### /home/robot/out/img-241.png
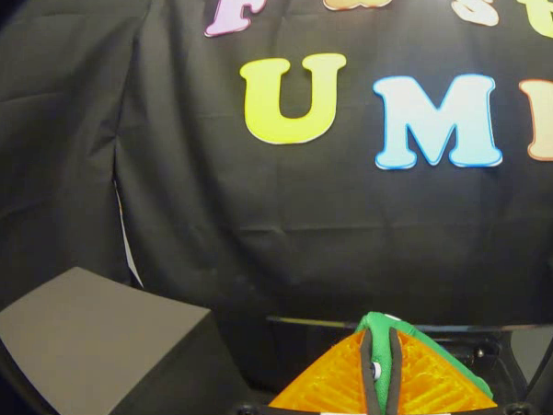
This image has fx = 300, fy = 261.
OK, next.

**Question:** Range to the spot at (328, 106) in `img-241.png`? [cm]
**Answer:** ~84 centimetres

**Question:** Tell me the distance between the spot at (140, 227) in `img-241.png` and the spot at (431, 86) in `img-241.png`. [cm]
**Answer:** ~105 centimetres

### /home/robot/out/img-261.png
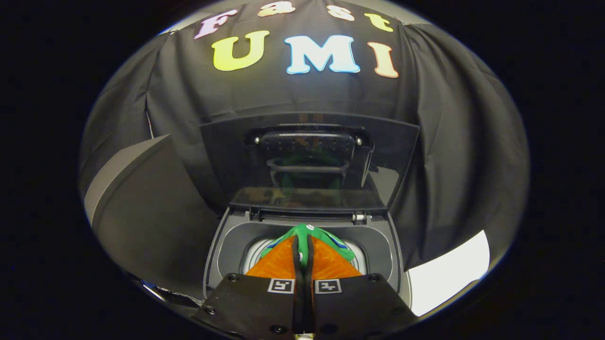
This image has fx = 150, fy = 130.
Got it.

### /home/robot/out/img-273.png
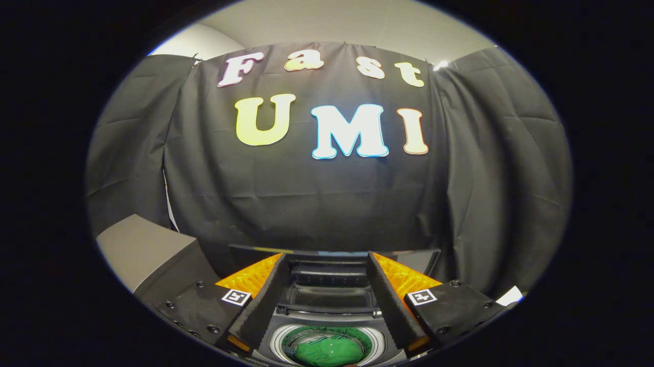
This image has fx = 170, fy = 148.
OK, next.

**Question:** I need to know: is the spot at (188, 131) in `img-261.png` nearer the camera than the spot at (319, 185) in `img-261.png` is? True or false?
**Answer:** false

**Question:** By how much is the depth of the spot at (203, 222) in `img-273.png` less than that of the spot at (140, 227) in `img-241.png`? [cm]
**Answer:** 26 centimetres

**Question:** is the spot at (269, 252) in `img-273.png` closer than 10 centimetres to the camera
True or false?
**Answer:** false

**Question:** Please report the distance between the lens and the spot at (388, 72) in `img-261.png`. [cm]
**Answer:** ~56 centimetres

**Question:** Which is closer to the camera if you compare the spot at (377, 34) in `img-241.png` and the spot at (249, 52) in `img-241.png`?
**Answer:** the spot at (377, 34) in `img-241.png`

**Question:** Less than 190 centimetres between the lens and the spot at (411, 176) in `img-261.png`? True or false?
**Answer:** true

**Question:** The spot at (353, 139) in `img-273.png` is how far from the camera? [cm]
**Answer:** ~75 centimetres

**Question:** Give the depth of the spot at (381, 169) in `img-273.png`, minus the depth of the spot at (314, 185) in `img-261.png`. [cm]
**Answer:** 51 centimetres

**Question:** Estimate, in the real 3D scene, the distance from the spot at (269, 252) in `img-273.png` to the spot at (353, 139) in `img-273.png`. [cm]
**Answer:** ~69 centimetres

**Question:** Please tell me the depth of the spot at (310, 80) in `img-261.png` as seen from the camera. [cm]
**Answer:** ~60 centimetres

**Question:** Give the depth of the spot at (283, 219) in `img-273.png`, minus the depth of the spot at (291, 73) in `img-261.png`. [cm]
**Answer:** 20 centimetres

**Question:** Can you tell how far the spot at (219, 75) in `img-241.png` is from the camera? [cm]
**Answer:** ~91 centimetres

